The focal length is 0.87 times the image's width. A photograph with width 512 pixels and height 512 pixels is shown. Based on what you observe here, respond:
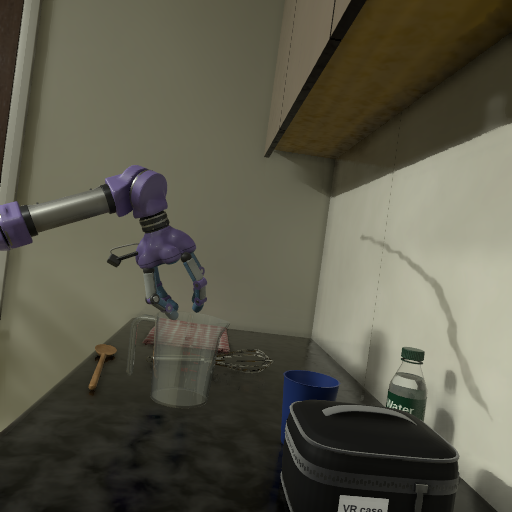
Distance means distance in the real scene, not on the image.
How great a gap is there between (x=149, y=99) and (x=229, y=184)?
392 millimetres

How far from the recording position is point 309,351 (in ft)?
4.446

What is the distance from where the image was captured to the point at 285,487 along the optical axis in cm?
52.1

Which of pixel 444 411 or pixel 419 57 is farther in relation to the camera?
pixel 419 57

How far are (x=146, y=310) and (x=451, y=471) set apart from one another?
1.219m

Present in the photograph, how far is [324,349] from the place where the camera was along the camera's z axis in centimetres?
140.0

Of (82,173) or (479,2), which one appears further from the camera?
(82,173)

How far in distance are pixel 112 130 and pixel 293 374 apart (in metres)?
1.151

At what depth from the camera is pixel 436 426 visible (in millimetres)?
707

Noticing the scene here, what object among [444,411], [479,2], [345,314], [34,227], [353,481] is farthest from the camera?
[345,314]

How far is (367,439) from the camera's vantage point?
18.19 inches

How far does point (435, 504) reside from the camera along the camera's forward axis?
45.1cm

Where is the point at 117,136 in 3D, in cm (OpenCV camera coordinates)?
(-46.7, -40.3, 151.2)

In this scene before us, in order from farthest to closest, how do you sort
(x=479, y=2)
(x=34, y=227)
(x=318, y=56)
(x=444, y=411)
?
(x=34, y=227)
(x=318, y=56)
(x=444, y=411)
(x=479, y=2)

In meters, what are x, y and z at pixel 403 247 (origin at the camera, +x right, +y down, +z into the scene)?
(0.303, -0.017, 0.919)

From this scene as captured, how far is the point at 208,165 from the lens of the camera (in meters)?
1.543

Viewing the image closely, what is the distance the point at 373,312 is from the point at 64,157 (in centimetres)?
112.0

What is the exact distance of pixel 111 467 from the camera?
52.8 centimetres

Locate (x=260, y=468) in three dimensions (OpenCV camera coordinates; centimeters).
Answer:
(0.6, 27.3, 57.5)

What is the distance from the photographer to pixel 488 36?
66.7 cm

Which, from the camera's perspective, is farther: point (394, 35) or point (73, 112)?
point (73, 112)

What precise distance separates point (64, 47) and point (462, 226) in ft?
4.590

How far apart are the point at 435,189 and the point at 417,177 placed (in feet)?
0.295
